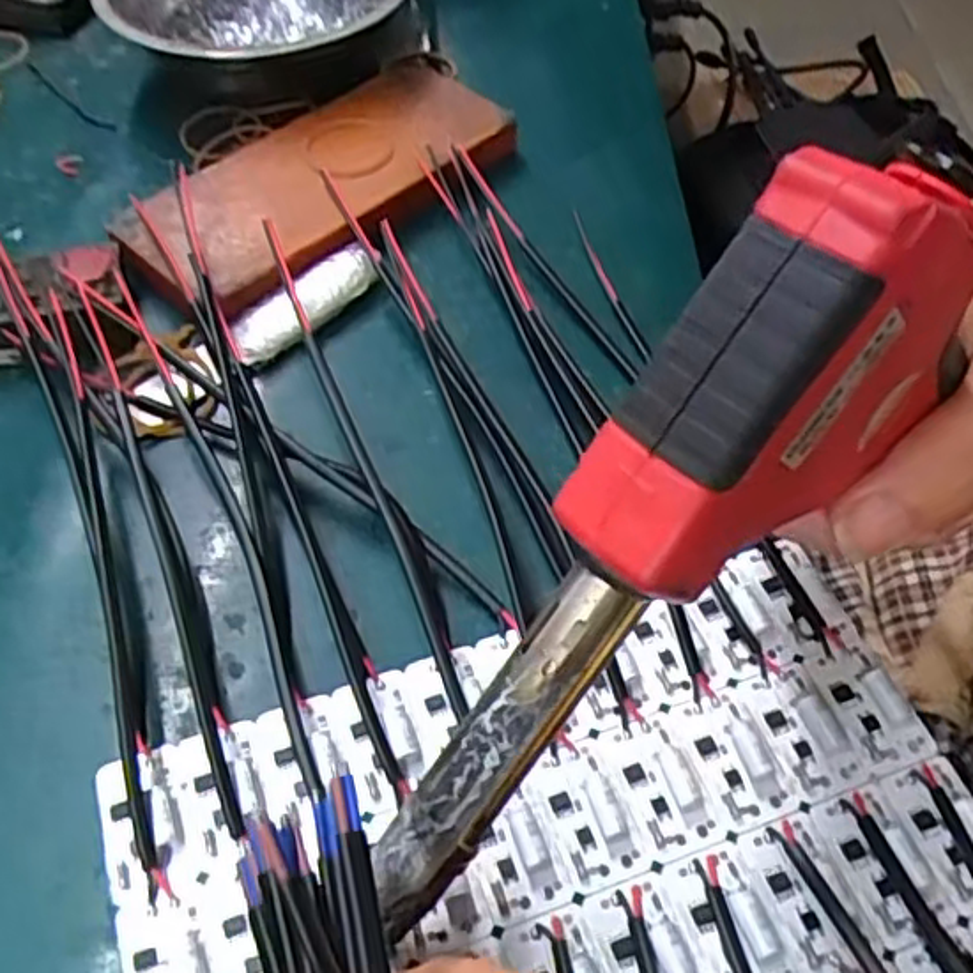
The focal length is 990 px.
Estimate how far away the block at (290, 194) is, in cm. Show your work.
Edge pixels: (145, 279), (474, 90)
Physical size ≈ 13.9 cm
Apparent size = √((474 − 145)² + (279 − 90)²) = 379 px
Distance from the camera = focal length × physical size / apparent size = 990 × 13.9 / 379 = 36.3 cm
